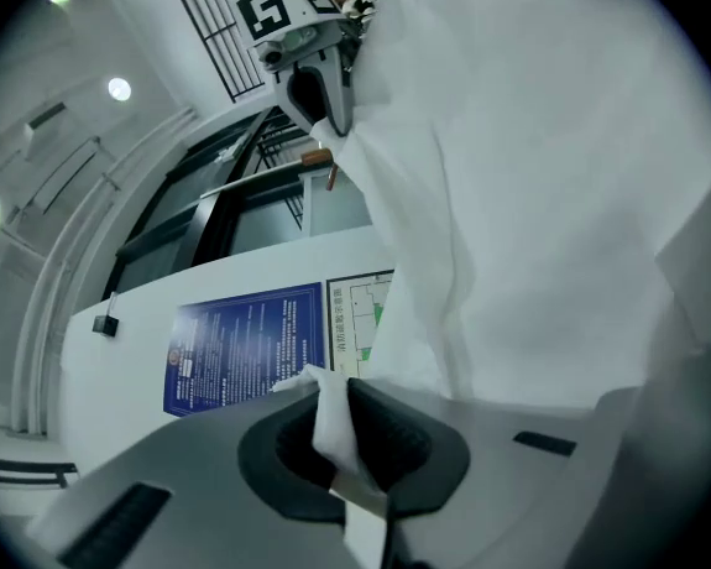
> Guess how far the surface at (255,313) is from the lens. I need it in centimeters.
37.9 cm
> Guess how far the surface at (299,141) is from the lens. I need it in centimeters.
153.2 cm
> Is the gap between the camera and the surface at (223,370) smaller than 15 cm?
No
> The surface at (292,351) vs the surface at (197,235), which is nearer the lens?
The surface at (292,351)
